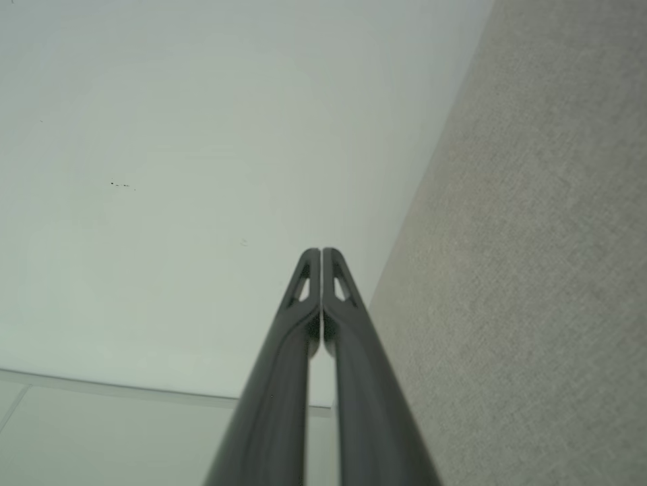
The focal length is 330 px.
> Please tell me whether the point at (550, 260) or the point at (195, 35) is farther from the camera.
point at (195, 35)
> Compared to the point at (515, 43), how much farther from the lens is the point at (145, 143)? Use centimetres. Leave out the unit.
26.7
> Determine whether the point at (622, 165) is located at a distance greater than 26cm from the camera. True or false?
false
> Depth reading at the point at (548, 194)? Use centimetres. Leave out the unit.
18.7
